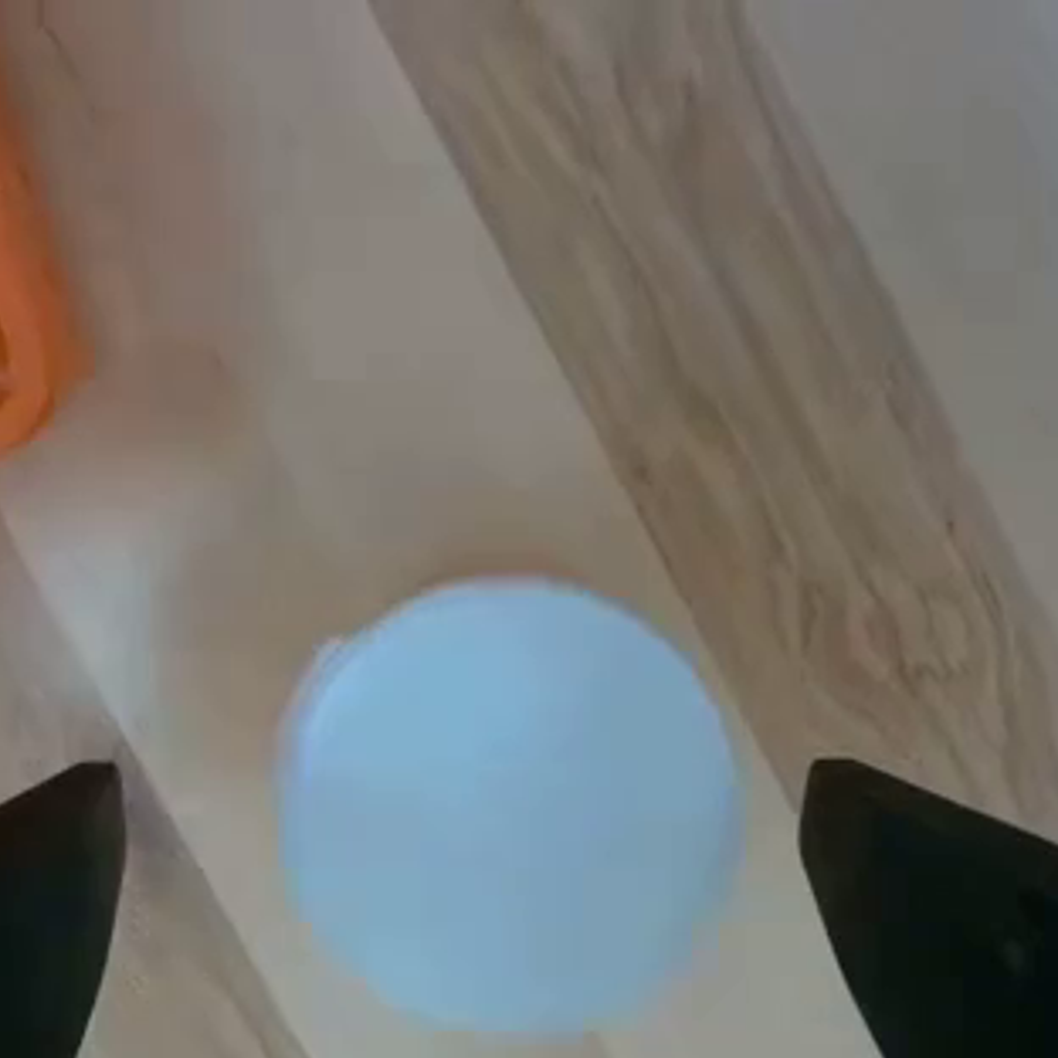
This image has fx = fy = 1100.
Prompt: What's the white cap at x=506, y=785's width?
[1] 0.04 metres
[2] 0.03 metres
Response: [1] 0.04 metres

